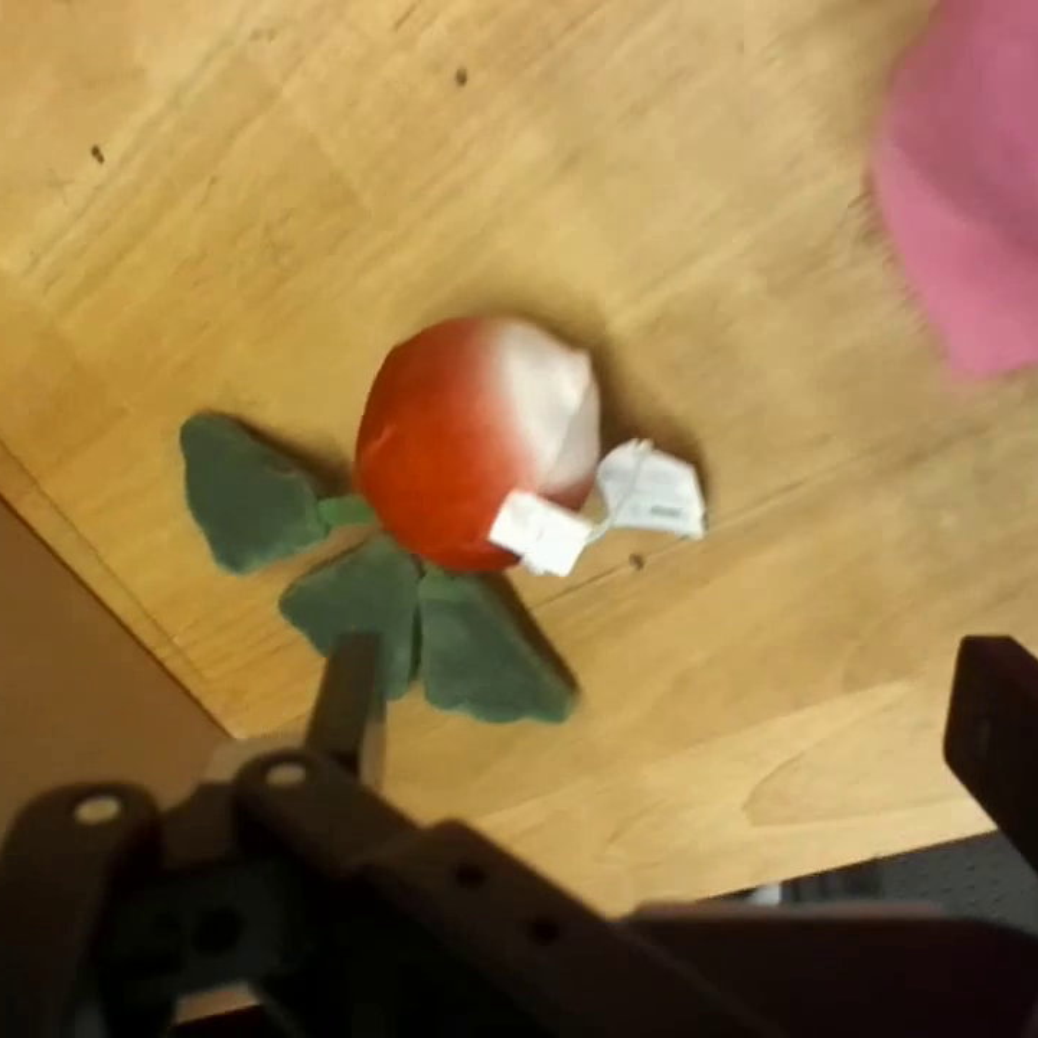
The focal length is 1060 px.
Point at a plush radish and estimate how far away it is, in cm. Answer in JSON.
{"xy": [483, 405], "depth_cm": 30.1}
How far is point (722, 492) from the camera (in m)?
0.356
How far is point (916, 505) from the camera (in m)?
0.333
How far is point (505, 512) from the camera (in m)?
0.309
